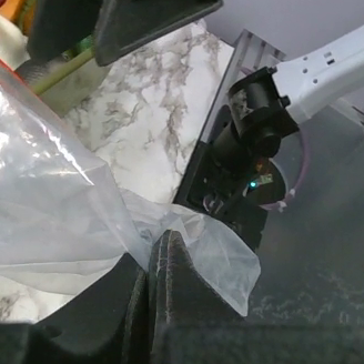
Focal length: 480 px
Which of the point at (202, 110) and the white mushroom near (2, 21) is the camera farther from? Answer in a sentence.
Checking the point at (202, 110) against the white mushroom near (2, 21), the farther from the camera turns out to be the point at (202, 110).

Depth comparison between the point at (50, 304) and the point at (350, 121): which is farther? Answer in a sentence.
Comparing the point at (350, 121) and the point at (50, 304), the more distant object is the point at (350, 121).

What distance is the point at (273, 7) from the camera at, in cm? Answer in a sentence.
The z-distance from the camera to the point at (273, 7) is 82.5 cm.

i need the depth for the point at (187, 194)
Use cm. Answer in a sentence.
From the lens, the point at (187, 194) is about 61.1 cm away.

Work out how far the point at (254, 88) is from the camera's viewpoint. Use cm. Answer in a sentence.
Relative to the camera, the point at (254, 88) sits at a depth of 57.2 cm.

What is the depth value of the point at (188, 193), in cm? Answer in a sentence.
The point at (188, 193) appears at a camera distance of 61.2 cm.

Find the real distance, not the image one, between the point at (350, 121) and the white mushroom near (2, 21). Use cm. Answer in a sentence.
From the point at (350, 121) to the white mushroom near (2, 21) it is 62.1 cm.

